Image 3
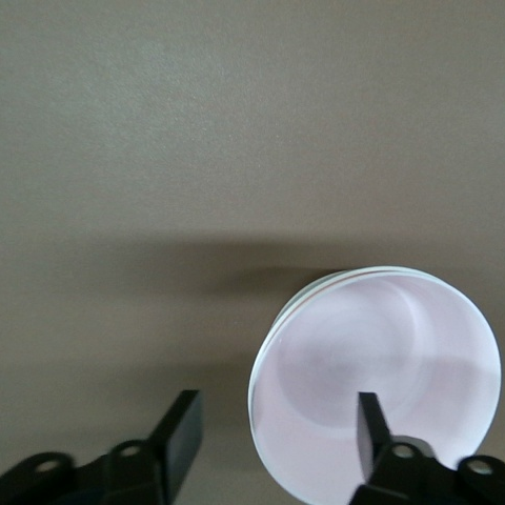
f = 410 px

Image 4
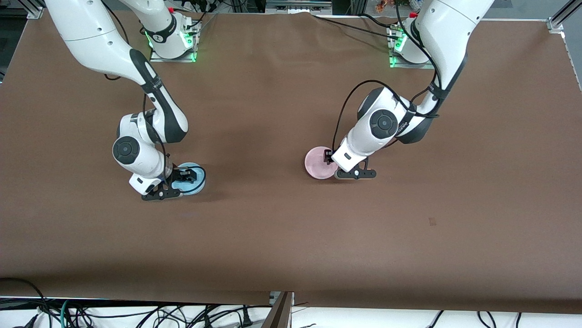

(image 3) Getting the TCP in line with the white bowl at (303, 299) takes 1.0 cm right and 3.9 cm up.
